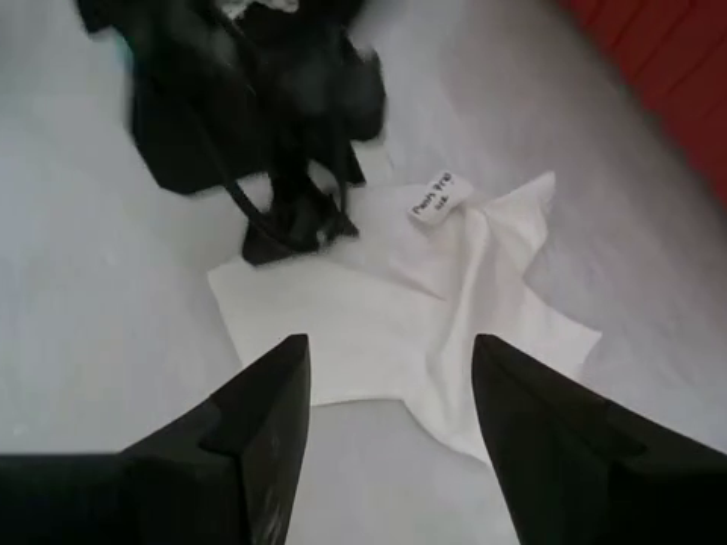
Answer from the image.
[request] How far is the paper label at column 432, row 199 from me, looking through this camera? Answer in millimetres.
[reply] 437
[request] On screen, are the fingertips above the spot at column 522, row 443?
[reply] yes
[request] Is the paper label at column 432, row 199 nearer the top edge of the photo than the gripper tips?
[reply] yes
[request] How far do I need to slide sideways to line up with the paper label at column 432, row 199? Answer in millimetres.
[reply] 66 to the right
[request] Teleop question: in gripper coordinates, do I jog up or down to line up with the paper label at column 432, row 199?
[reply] down
